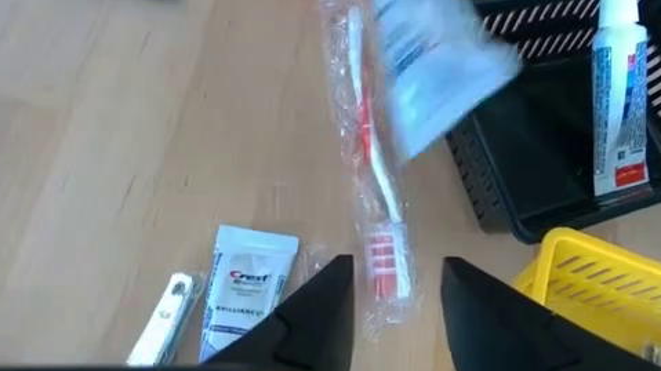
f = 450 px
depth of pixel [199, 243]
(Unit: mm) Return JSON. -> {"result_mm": 206}
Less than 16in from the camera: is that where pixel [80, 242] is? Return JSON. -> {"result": true}
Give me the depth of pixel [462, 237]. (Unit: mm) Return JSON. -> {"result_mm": 218}
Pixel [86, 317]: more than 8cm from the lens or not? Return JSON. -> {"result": true}
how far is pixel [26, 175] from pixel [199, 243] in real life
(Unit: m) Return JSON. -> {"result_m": 0.083}
